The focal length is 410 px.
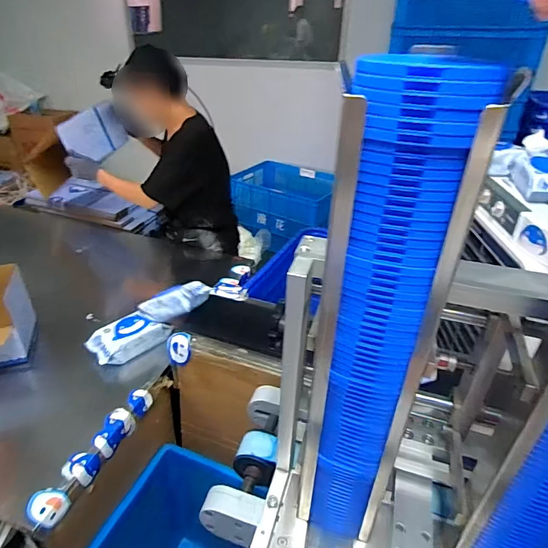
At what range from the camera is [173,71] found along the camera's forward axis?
1.534 metres

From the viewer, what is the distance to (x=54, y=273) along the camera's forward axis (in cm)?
195.7

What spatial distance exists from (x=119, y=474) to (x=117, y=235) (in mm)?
1231

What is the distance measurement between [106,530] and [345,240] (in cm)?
98.4

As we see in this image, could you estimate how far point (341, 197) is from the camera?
335 mm

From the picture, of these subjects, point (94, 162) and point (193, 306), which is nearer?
point (193, 306)

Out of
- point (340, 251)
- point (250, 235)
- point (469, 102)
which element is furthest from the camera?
point (250, 235)

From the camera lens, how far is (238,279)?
1.508 metres

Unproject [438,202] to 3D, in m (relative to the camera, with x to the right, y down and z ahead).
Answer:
(0.122, -0.054, 0.317)

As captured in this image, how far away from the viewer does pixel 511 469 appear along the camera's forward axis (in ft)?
1.396

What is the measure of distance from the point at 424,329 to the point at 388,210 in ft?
0.390

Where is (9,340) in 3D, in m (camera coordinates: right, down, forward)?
(-0.696, 0.175, 1.050)

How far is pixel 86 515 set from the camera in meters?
0.890

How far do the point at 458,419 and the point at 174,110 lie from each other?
1501 millimetres

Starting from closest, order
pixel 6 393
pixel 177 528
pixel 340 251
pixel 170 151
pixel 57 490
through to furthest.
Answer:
pixel 340 251 < pixel 57 490 < pixel 6 393 < pixel 177 528 < pixel 170 151

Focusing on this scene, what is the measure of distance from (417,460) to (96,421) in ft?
2.563

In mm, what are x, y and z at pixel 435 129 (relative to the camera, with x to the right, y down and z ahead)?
(109, -98, 288)

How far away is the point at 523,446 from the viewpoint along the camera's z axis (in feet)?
1.342

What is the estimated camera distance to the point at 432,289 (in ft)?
1.156

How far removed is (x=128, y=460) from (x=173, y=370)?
0.797 ft

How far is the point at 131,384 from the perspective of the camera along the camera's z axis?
110.4 centimetres

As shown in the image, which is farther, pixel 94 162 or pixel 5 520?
pixel 94 162

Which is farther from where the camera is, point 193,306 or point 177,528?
point 177,528
